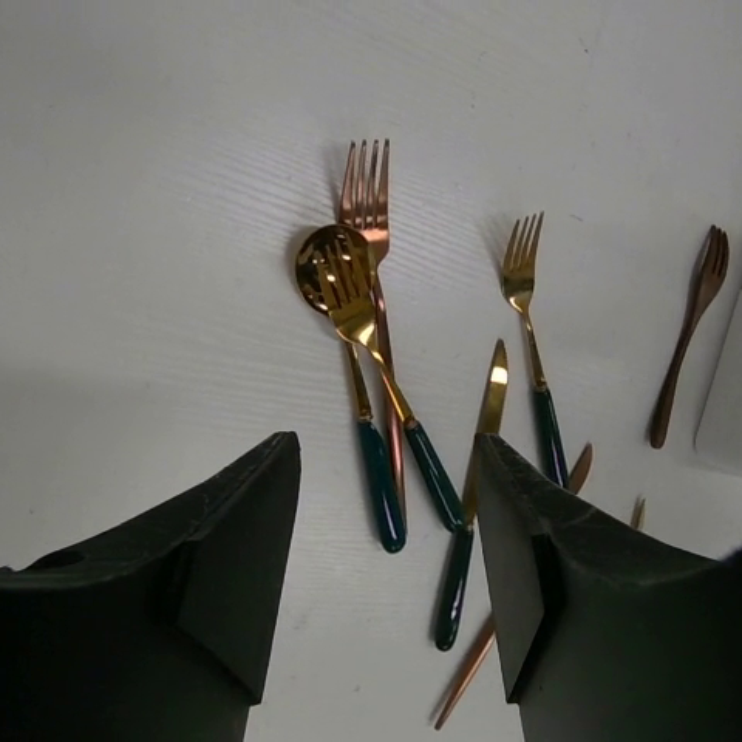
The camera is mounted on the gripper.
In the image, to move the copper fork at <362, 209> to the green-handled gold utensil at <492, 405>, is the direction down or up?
Down.
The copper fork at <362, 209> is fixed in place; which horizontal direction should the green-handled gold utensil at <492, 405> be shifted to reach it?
Left.
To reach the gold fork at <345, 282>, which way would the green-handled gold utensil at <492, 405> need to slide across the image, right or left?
Left.
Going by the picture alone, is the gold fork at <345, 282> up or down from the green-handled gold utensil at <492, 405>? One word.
Up.
